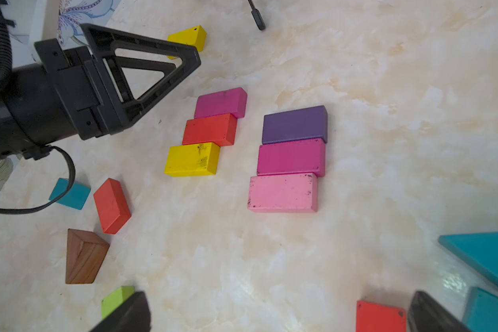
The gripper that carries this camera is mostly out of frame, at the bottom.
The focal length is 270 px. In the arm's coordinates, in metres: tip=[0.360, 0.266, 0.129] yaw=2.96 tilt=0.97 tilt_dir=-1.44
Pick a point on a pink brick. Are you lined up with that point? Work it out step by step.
Pink brick: at (280, 194)
Spot straight below the gripper: (345, 302)
Gap right in the image ≈ -0.044 m
Gap up in the image ≈ 0.076 m
Image right, in the arm's axes = (cos(yaw), sin(yaw)) = (cos(2.96), sin(2.96)) = (-0.984, 0.181)
Image up, in the arm's axes = (-sin(yaw), cos(yaw)) = (-0.181, -0.984)
Move = gap right · image right + gap up · image up = -0.044 · (-0.984, 0.181) + 0.076 · (-0.181, -0.984) = (0.030, -0.083) m
Target = tip + move = (0.360, 0.266) + (0.030, -0.083) = (0.390, 0.183) m
Length of the move = √(0.030² + (-0.083)²) = 0.088 m
Lined up (within 0.02 m)? 0.088 ≥ 0.02, so no
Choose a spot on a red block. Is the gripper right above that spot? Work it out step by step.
Red block: at (380, 321)
Spot straight below the gripper: (345, 302)
Gap right in the image ≈ 0.024 m
Gap up in the image ≈ -0.009 m
Image right, in the arm's axes = (cos(yaw), sin(yaw)) = (cos(2.96), sin(2.96)) = (-0.984, 0.181)
Image up, in the arm's axes = (-sin(yaw), cos(yaw)) = (-0.181, -0.984)
Move = gap right · image right + gap up · image up = 0.024 · (-0.984, 0.181) + (-0.009) · (-0.181, -0.984) = (-0.022, 0.013) m
Target = tip + move = (0.360, 0.266) + (-0.022, 0.013) = (0.338, 0.279) m
Length of the move = √((-0.022)² + 0.013²) = 0.026 m
Lined up (within 0.02 m)? 0.026 ≥ 0.02, so no
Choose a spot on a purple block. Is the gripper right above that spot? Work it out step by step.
Purple block: at (299, 124)
Spot straight below the gripper: (345, 302)
Gap right in the image ≈ -0.025 m
Gap up in the image ≈ 0.135 m
Image right, in the arm's axes = (cos(yaw), sin(yaw)) = (cos(2.96), sin(2.96)) = (-0.984, 0.181)
Image up, in the arm's axes = (-sin(yaw), cos(yaw)) = (-0.181, -0.984)
Move = gap right · image right + gap up · image up = -0.025 · (-0.984, 0.181) + 0.135 · (-0.181, -0.984) = (0.000, -0.137) m
Target = tip + move = (0.360, 0.266) + (0.000, -0.137) = (0.360, 0.129) m
Length of the move = √(0.000² + (-0.137)²) = 0.137 m
Lined up (within 0.02 m)? 0.137 ≥ 0.02, so no
